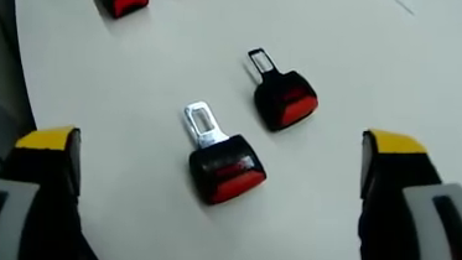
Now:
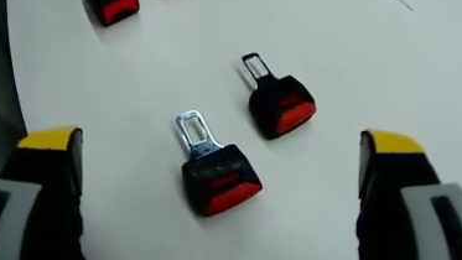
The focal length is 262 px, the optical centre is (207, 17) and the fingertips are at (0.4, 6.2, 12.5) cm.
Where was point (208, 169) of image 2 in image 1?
[214, 158]
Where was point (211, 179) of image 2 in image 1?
[217, 168]
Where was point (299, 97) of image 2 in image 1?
[302, 91]
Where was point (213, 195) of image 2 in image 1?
[219, 183]
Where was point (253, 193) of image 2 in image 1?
[257, 182]
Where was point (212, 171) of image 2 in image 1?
[218, 160]
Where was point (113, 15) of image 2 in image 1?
[123, 8]
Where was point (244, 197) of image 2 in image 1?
[249, 186]
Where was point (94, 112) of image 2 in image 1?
[101, 104]
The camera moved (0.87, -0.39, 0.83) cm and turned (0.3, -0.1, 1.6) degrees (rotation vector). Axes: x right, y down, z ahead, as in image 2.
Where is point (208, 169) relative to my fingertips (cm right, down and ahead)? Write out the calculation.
In image 1: (214, 158)
Lens distortion: too large to triangulate
Depth ≈ 16.8 cm
Right of the camera ≈ 0.1 cm
Down from the camera ≈ 11.1 cm
From the fingertips = (right, down, depth) − fingertips = (0.1, 11.1, 16.8) − (0.4, 6.2, 12.5) = (-0.3, 4.9, 4.3) cm
Between the fingers? no
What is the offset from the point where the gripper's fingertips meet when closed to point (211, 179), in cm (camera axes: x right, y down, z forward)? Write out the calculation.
In image 1: (217, 168)
Lens distortion: too large to triangulate
Depth ≈ 16.2 cm
Right of the camera ≈ 0.3 cm
Down from the camera ≈ 11.6 cm
From the fingertips = (right, down, depth) − fingertips = (0.3, 11.6, 16.2) − (0.4, 6.2, 12.5) = (-0.1, 5.4, 3.7) cm
Between the fingers? no
